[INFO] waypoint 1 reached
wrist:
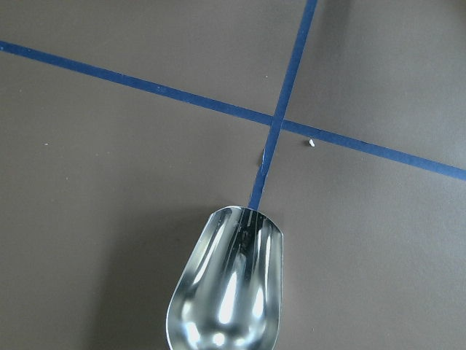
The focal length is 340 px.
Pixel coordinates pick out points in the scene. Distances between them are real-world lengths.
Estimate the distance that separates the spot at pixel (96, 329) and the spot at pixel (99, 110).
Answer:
215 millimetres
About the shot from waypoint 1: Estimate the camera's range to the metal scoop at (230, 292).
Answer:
302 millimetres
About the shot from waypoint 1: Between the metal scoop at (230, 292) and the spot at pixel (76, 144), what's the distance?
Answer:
206 millimetres
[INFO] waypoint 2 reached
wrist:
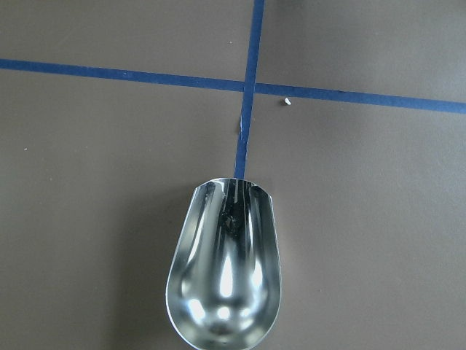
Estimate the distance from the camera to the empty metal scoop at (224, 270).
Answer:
296 millimetres
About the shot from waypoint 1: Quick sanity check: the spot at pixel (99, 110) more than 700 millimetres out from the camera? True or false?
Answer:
False
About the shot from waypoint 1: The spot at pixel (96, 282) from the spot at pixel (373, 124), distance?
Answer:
314 millimetres
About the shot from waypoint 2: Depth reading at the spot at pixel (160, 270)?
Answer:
326 millimetres
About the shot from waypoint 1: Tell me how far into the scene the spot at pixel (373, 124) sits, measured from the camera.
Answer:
332 millimetres
